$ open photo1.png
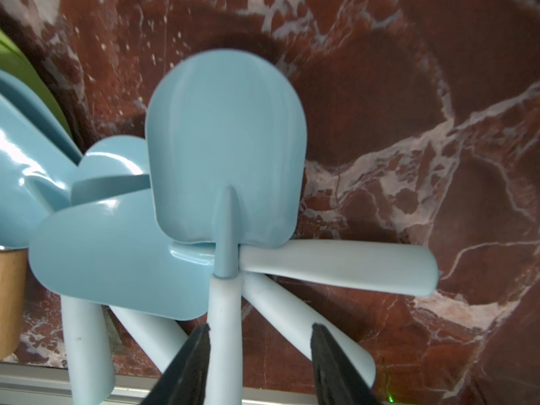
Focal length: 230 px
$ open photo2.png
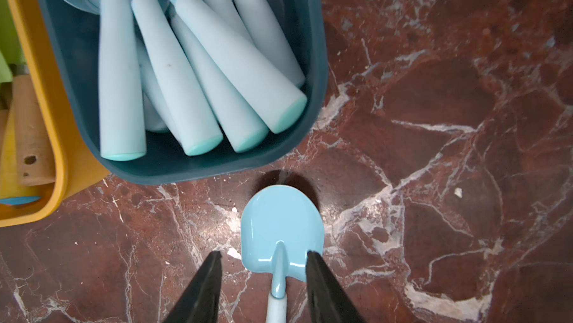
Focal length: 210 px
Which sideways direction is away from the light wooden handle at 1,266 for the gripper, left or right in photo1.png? right
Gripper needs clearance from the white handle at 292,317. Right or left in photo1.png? left
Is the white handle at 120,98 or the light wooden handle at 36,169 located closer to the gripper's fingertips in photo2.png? the white handle
